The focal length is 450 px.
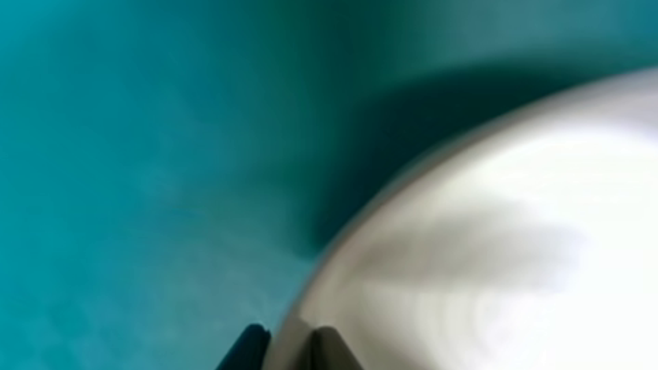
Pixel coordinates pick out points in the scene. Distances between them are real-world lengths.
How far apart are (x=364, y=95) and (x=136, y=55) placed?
57mm

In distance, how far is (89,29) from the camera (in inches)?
4.10

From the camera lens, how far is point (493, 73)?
4.03 inches

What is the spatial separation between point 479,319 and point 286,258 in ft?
0.17

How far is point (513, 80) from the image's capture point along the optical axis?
0.337ft

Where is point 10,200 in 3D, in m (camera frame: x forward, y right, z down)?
(0.120, -0.092, 0.005)

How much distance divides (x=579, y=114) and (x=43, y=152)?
0.13 meters

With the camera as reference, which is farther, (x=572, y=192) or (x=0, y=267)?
(x=0, y=267)

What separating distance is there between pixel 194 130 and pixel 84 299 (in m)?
0.07

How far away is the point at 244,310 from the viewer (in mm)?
125

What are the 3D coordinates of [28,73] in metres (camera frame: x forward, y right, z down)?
(0.108, -0.078, -0.029)

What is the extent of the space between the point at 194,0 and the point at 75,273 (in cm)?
8.6

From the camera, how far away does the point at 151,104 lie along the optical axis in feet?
0.36

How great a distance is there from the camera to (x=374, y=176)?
0.11m

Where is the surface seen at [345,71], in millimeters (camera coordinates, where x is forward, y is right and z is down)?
(104, 4, -26)

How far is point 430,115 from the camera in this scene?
106 mm

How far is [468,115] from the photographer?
0.346 feet

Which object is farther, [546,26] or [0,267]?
[0,267]

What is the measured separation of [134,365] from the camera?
5.30 inches

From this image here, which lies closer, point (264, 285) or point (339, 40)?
point (339, 40)

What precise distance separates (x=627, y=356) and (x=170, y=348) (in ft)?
0.41
